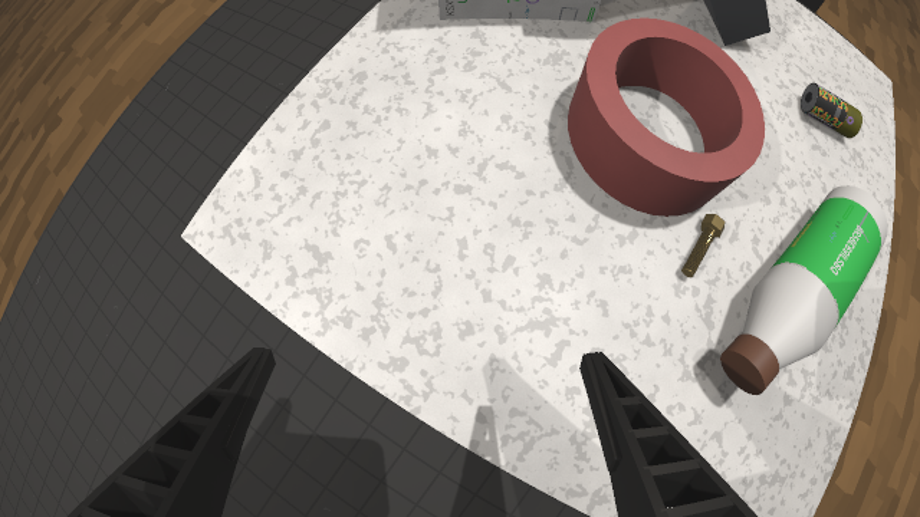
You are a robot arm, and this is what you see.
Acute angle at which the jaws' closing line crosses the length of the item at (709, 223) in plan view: 52 degrees
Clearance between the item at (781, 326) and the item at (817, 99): 7.4 centimetres
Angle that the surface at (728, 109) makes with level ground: 90 degrees
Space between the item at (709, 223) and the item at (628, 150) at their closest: 0.5 centimetres
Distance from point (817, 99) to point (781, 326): 19.2 centimetres
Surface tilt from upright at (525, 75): 90 degrees
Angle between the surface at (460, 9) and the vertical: 0 degrees
